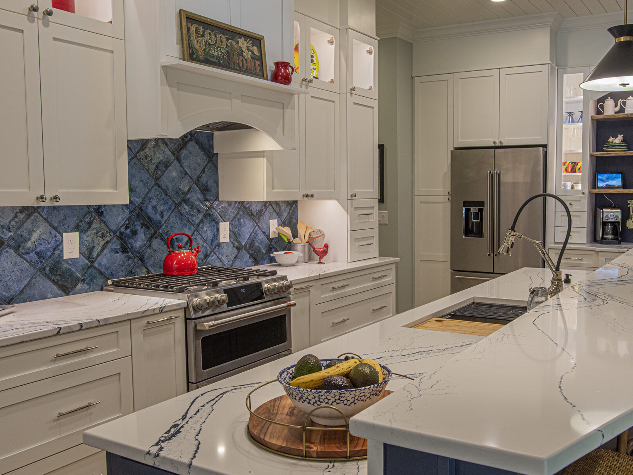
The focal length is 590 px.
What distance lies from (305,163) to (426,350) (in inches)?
91.8

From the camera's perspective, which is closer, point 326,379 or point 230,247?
point 326,379

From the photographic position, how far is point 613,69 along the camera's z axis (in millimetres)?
2826

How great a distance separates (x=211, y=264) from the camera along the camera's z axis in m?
3.71

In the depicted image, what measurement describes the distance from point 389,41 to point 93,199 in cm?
369

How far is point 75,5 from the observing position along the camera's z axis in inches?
115

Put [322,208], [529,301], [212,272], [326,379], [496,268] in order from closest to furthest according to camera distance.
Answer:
[326,379], [529,301], [212,272], [322,208], [496,268]

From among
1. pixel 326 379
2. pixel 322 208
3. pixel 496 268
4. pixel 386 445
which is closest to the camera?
pixel 386 445

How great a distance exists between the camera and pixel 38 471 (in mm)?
2336

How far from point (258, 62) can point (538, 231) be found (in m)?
2.97

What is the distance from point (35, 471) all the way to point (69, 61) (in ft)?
5.46

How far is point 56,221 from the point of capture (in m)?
2.89

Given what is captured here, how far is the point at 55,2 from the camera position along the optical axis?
2681mm

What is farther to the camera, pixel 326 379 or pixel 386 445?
pixel 326 379

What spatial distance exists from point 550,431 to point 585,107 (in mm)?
4862

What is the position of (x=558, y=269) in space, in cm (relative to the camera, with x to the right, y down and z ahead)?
(105, 14, 246)

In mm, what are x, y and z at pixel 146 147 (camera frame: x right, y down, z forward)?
(-893, -482, 3268)

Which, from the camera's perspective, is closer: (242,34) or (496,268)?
(242,34)

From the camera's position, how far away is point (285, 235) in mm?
4135

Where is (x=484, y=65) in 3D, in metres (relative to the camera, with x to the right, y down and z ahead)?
(1.55, -1.59, 5.28)

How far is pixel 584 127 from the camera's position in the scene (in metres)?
5.03

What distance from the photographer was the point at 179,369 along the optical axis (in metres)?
2.80

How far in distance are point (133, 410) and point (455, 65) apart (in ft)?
13.9
